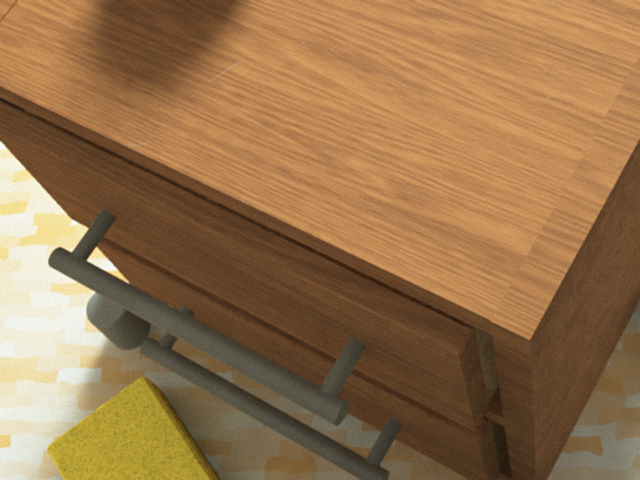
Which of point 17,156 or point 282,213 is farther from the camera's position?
point 17,156

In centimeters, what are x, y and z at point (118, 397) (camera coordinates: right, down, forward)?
(-12.1, 9.5, 62.4)

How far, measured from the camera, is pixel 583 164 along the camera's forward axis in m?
0.374

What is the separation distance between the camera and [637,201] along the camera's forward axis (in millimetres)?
436

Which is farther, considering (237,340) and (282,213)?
(237,340)

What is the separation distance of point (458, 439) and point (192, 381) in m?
0.158

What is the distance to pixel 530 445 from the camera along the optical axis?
1.570 feet

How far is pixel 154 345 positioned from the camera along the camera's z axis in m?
0.584

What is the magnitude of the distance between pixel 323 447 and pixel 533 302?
0.708ft

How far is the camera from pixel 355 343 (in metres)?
0.431

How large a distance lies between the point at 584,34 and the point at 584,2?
1.5cm

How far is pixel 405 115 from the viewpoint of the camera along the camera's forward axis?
39.8cm

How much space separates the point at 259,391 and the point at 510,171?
305mm

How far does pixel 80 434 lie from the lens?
618mm

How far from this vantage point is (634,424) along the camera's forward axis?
1.923ft

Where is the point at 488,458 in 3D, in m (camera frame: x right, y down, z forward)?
(0.085, 0.110, 0.519)

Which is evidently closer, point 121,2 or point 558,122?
point 558,122
